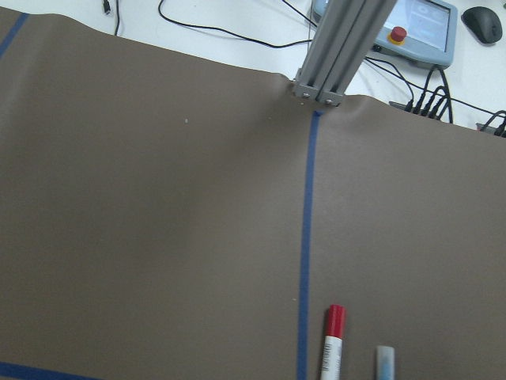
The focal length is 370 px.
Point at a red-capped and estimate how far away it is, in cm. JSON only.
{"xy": [336, 314], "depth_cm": 37.6}
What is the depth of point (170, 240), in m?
0.378
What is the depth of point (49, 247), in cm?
34.9
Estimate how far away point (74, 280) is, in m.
0.341
